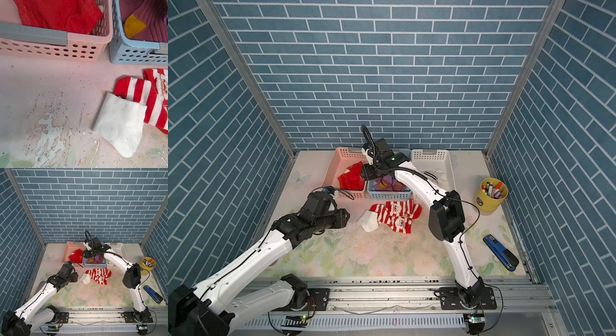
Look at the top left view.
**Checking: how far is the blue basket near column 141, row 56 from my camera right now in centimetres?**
24

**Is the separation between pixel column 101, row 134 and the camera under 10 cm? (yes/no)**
No.

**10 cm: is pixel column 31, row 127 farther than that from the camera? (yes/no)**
Yes.

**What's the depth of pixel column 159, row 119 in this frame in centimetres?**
22

